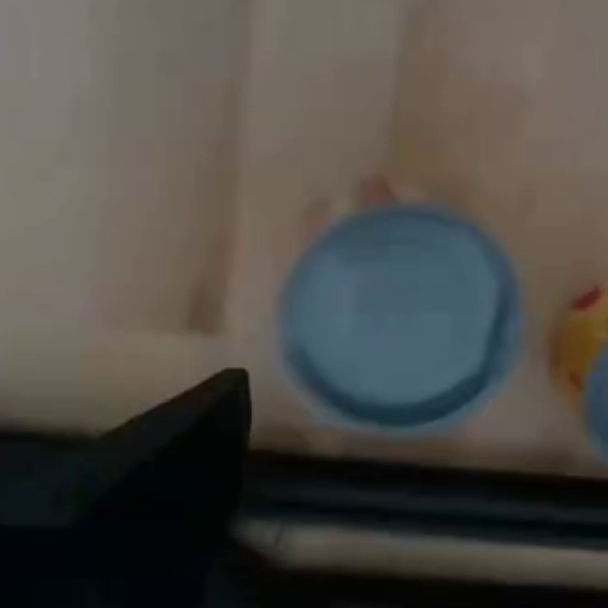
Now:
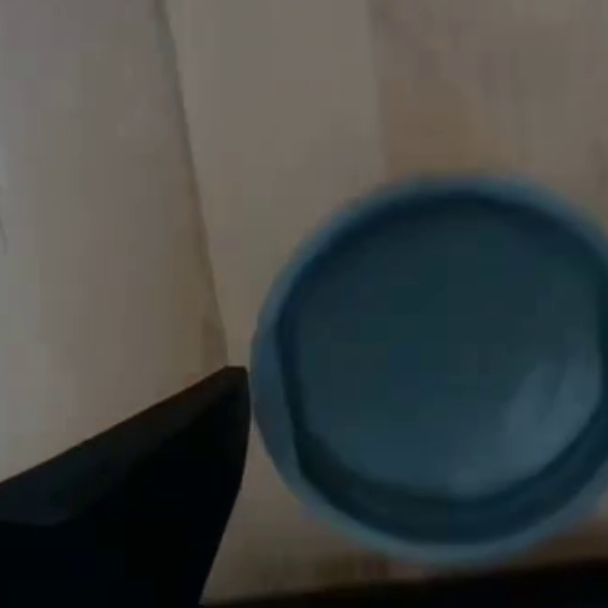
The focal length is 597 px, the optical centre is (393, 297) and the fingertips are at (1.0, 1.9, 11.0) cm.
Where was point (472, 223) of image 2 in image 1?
[431, 227]
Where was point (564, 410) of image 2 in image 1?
[457, 365]
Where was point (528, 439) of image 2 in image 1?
[430, 378]
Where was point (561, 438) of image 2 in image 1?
[450, 381]
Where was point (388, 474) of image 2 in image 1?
[342, 372]
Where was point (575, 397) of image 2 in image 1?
[466, 358]
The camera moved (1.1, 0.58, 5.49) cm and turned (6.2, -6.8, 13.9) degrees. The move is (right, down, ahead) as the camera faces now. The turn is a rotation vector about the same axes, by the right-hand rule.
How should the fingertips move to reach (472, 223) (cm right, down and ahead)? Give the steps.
In image 1: (431, 227)
Lens distortion: small
With the camera's turn undone = (431, 227) rotated by (-6.2, 6.8, -13.9) degrees = (491, 275)
Disparity in y = 275 - 223 = 52 px
Pixels from centre = 275 - 297 = -22 px
Depth = (focal length · move down - pixels from centre · move ahead) / disparity = (597 · 0.58 - (-22) · 5.49) / 52 = (346.26 - (-120.78)) / 52 = 467.04 / 52 = 9.0 cm
Right of the camera = (x - centre x) · depth / focal length = (472 - 393) · 9.0 / 597 = 1.2 cm
Down from the camera = (y - centre y) · depth / focal length = (223 - 297) · 9.0 / 597 = -1.1 cm
Offset = (right, down, depth) - fingertips = (1.2, -1.1, 9.0) - (1.0, 1.9, 11.0) = (0.2, -3.0, -2.0) cm
Is that point where the fingertips would close? no
